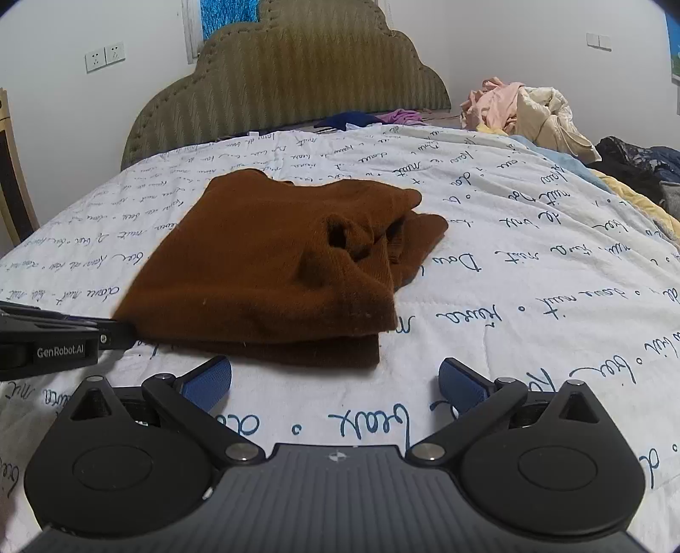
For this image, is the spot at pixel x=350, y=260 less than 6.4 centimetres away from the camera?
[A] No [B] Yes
A
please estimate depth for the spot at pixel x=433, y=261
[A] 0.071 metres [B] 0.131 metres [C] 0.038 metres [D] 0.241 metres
D
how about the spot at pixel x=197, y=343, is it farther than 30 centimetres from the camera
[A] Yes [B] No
B
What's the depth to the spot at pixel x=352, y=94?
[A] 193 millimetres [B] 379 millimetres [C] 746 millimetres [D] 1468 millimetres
D
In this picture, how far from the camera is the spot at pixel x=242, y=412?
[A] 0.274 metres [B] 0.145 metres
B
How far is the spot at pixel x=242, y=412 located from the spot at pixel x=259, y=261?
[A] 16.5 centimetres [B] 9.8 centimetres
B
